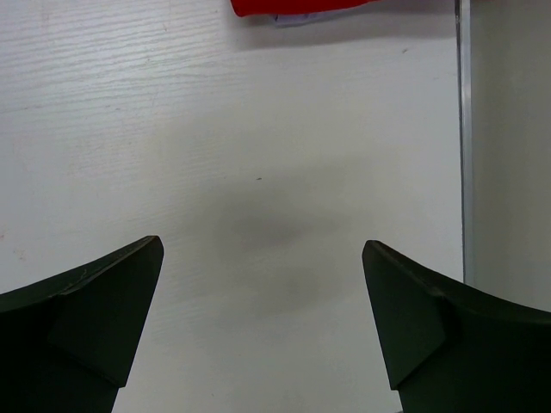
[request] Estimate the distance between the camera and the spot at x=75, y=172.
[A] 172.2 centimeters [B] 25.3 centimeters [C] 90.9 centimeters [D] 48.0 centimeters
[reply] B
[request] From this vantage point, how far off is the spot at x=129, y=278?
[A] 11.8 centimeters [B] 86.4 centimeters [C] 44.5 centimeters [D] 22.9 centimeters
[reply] A
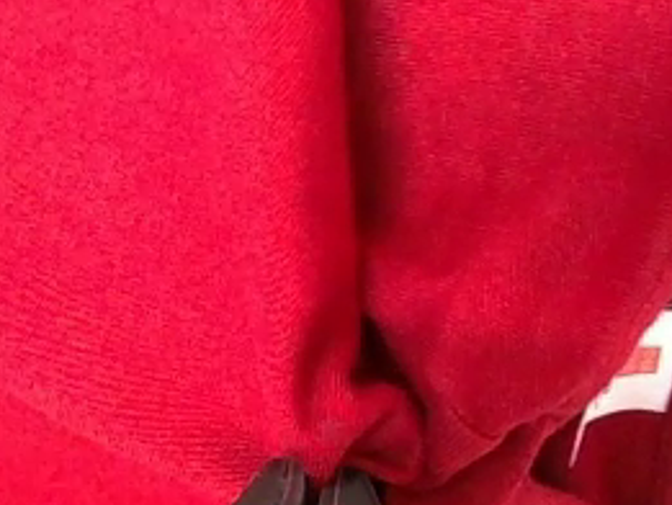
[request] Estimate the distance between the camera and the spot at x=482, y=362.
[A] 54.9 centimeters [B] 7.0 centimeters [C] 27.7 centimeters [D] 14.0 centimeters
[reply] D
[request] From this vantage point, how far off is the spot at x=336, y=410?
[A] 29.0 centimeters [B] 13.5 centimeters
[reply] B
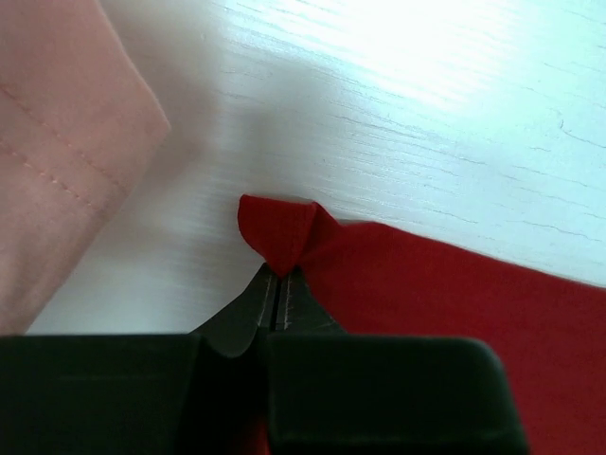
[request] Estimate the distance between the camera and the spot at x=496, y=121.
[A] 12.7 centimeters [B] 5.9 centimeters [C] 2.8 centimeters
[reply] A
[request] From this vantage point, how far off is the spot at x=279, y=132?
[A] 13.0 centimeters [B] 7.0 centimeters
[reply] A
